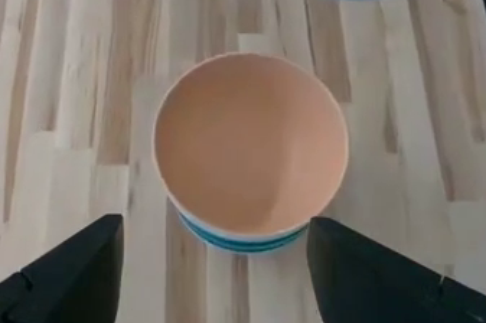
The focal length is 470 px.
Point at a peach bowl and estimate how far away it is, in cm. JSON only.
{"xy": [251, 146], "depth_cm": 39.3}
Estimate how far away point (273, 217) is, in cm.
37.2
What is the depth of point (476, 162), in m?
0.533
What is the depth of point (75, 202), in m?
0.538
